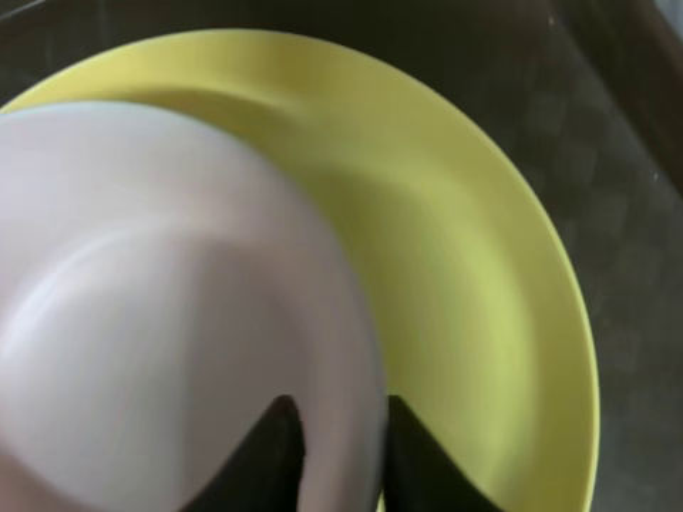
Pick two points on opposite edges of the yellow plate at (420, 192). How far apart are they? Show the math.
Physical size ≈ 15.4 cm
Edge pixels: (143, 41), (597, 401)
Size in the image = sqrt((597 - 143)^2 + (401 - 41)^2) = 579 px
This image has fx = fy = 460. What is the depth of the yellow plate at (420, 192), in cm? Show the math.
Distance = focal length * physical size / size in the image = 460 * 15.4 / 579 = 12.2 cm
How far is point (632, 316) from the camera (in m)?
0.130
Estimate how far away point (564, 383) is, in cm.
11.6
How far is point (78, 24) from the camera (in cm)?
15.6
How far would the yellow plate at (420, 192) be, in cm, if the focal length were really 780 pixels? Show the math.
Distance = focal length * physical size / size in the image = 780 * 15.4 / 579 = 20.7 cm
